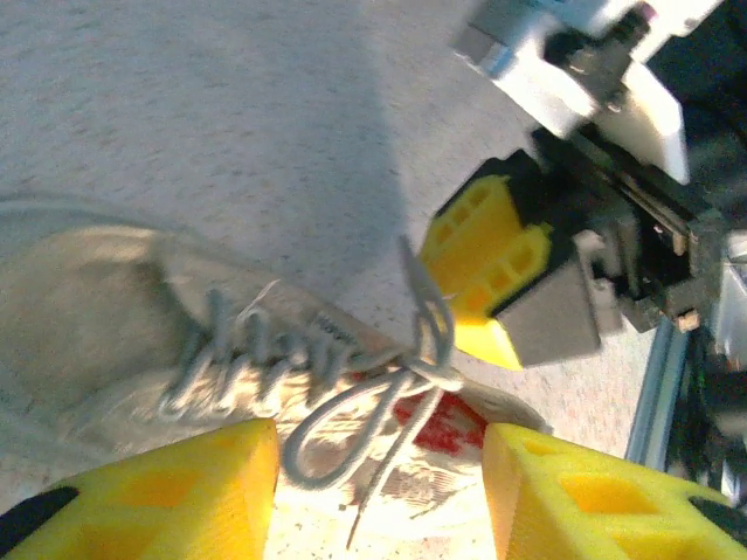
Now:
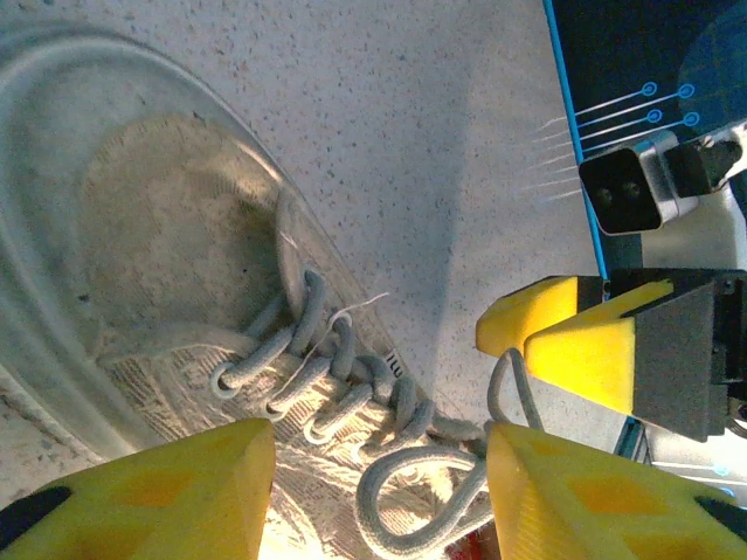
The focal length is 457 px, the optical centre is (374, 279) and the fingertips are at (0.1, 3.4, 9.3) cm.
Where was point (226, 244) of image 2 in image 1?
[143, 300]
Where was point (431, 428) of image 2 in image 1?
[349, 371]
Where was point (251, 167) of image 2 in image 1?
[118, 240]
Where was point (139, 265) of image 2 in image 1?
[70, 357]
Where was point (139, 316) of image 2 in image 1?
[87, 390]
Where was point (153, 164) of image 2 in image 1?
[35, 287]
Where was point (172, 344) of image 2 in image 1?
[116, 400]
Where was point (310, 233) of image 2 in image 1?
[201, 257]
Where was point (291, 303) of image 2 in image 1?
[200, 326]
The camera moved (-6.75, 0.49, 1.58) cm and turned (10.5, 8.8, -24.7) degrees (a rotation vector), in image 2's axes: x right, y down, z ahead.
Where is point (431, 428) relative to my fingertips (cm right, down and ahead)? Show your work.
In image 1: (349, 371)
Lens distortion: small
With the camera's turn undone = (349, 371) rotated by (-10.5, -8.8, 24.7) degrees = (218, 427)
Shift in x = 218 − 431 = -213 px
Pixels from centre = 218 − 374 = -156 px
Depth = (focal length × move right − pixels from centre × move ahead) / shift = (457 × (-6.75) − (-156) × 1.58) / (-213) = (-3084.75 − (-246.48)) / (-213) = -2838.27 / (-213) = 13.3 cm
Right of the camera = (x − centre x) × depth / focal length = (431 − 374) × 13.3 / 457 = 1.7 cm
Down from the camera = (y − centre y) × depth / focal length = (428 − 279) × 13.3 / 457 = 4.3 cm
From the fingertips = (right, down, depth) − fingertips = (1.7, 4.3, 13.3) − (0.1, 3.4, 9.3) = (1.6, 0.9, 4.0) cm
If I closed now, would that point be between the fingertips? no
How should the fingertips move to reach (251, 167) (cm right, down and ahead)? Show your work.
In image 1: (118, 240)
Lens distortion: small
With the camera's turn undone = (118, 240) rotated by (-10.5, -8.8, 24.7) degrees = (52, 194)
Shift in x = 52 − 251 = -199 px
Pixels from centre = 52 − 374 = -322 px
Depth = (focal length × move right − pixels from centre × move ahead) / shift = (457 × (-6.75) − (-322) × 1.58) / (-199) = (-3084.75 − (-508.76)) / (-199) = -2575.99 / (-199) = 12.9 cm
Right of the camera = (x − centre x) × depth / focal length = (251 − 374) × 12.9 / 457 = -3.5 cm
Down from the camera = (y − centre y) × depth / focal length = (167 − 279) × 12.9 / 457 = -3.2 cm
From the fingertips = (right, down, depth) − fingertips = (-3.5, -3.2, 12.9) − (0.1, 3.4, 9.3) = (-3.6, -6.6, 3.6) cm
If I closed now, would that point be between the fingertips? no
